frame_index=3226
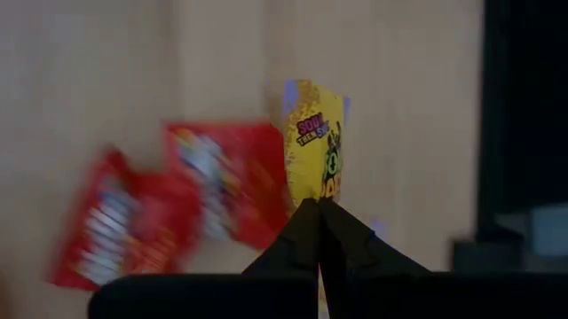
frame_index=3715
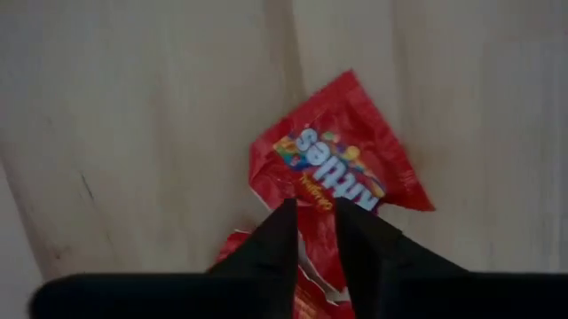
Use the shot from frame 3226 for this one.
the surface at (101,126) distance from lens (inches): 6
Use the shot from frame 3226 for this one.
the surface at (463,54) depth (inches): 7
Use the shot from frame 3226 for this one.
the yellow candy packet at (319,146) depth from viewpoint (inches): 4
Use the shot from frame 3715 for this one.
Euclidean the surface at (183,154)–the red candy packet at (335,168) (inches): 3
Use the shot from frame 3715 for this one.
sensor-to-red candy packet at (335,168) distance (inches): 5
